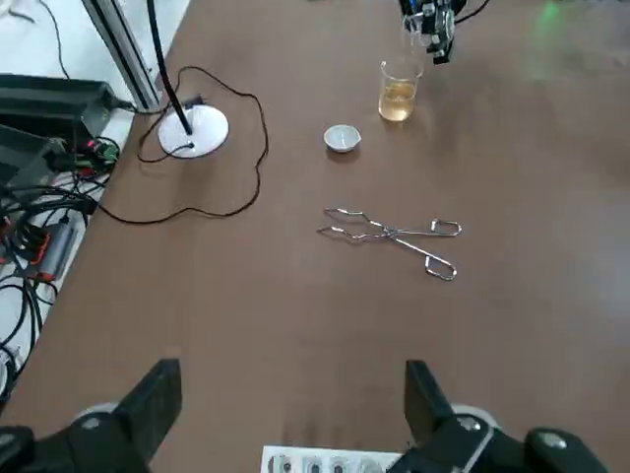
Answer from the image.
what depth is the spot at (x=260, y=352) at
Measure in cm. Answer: Its depth is about 53.5 cm.
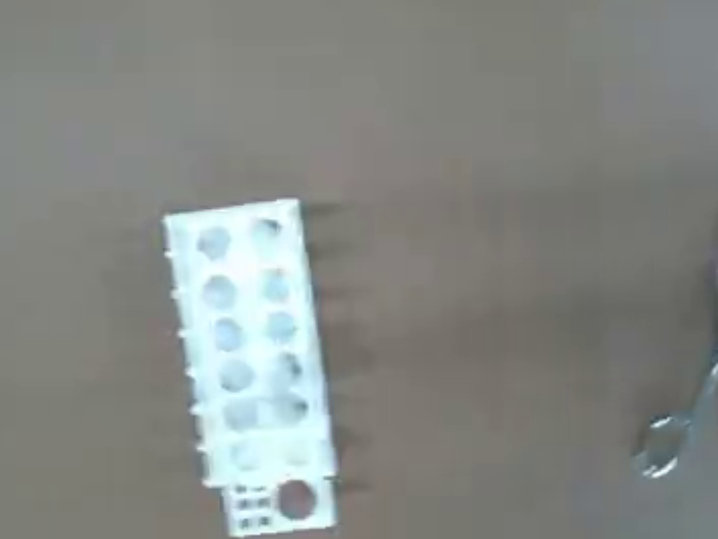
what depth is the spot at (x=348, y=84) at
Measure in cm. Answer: Its depth is about 58.7 cm.
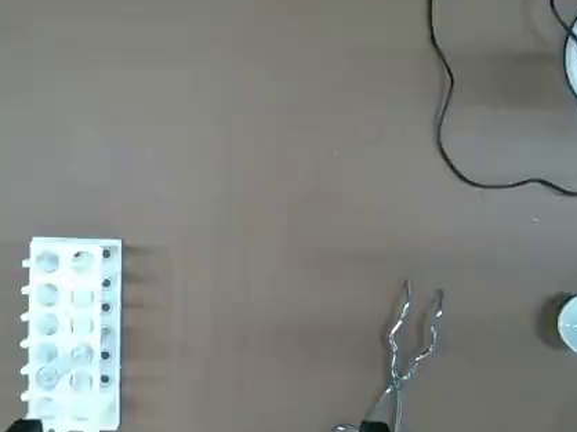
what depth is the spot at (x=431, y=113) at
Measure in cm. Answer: Its depth is about 62.2 cm.
